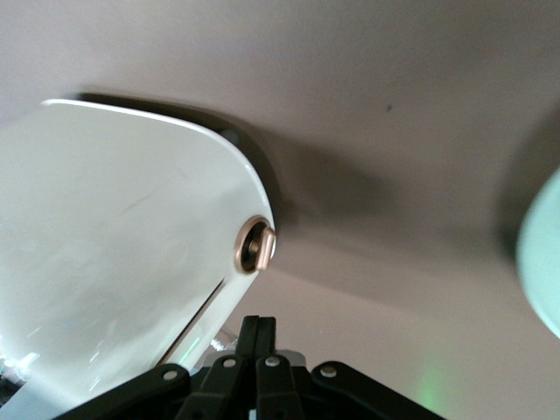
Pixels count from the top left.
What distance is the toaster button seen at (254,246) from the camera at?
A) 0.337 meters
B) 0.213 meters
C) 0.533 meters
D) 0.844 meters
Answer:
B
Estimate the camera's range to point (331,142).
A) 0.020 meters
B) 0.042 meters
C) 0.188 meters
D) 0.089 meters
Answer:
C
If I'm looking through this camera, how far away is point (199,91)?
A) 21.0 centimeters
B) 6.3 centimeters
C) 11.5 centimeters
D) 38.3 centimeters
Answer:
A
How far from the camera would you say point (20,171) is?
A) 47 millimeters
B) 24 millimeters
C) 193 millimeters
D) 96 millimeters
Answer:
C
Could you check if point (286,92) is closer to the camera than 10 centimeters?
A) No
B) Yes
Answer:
A
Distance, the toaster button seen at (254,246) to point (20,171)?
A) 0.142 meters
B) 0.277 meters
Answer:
A
